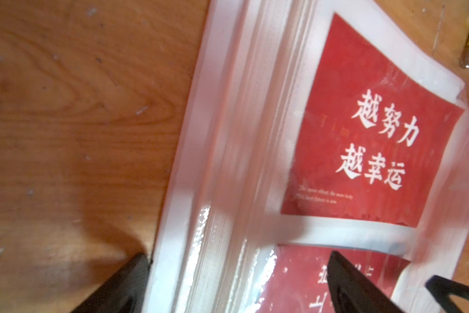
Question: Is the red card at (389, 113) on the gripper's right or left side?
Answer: right

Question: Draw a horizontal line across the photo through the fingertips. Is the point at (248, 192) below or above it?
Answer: above

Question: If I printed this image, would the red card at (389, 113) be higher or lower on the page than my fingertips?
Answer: higher

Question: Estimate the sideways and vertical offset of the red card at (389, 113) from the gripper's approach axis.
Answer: right by 10.3 centimeters, up by 5.4 centimeters

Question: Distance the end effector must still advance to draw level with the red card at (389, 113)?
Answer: 6.2 centimeters

